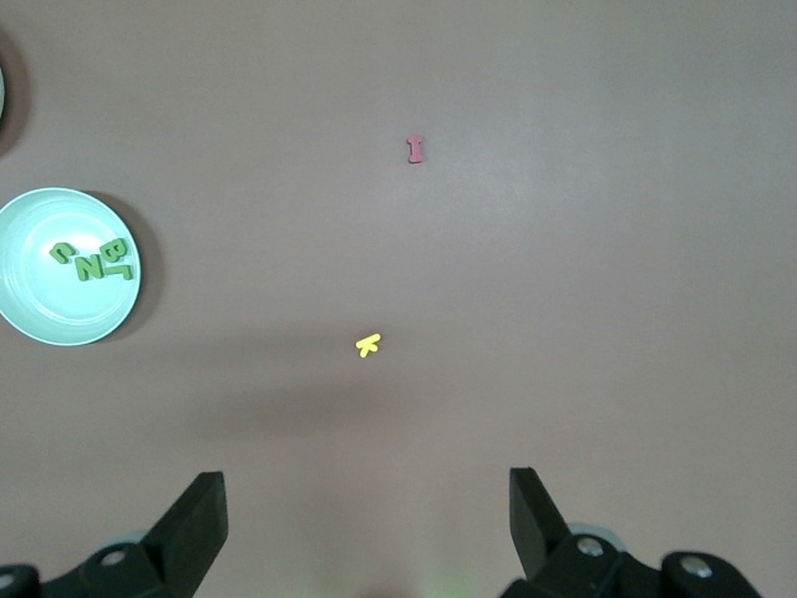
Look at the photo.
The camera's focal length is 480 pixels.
Centering the tool tip on the yellow letter at [365, 344] calls for a sideways translation of 29 millimeters left.
From the viewpoint of this photo, the yellow letter at [365, 344] is 582 millimeters away.
